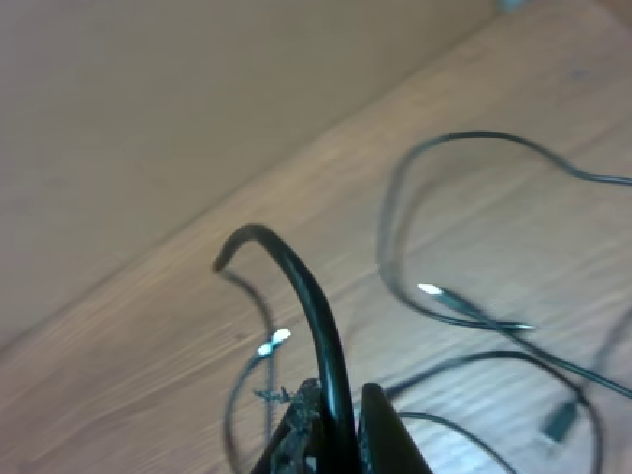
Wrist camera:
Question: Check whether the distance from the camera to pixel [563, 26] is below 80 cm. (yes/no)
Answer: Yes.

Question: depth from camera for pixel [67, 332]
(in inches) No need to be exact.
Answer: About 23 in.

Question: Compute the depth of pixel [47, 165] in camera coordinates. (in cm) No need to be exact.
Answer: About 43 cm.

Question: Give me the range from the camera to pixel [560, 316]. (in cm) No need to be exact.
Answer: About 33 cm.

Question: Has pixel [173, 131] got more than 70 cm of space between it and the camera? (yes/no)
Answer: No.

